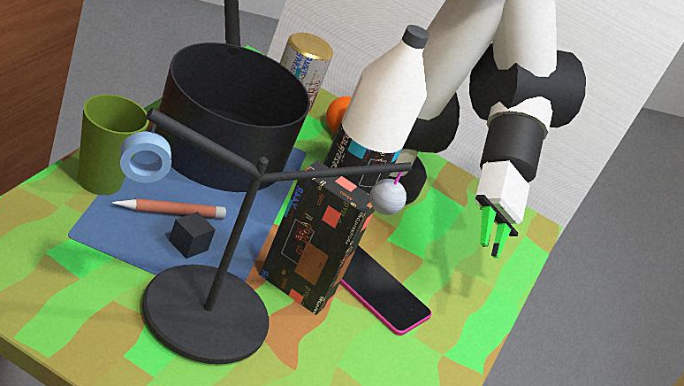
Operator: quick check: the box near (317, 238) or the pot near (235, 97) closer to cam?
Robot: the box
Operator: what's the real distance the bottle near (382, 110) to pixel (201, 333)
A rough figure will do.
Robot: approx. 35 cm
Operator: Where along the depth axis is the cup near (105, 142), counting from the camera? A rough figure will do.
Robot: approx. 118 cm
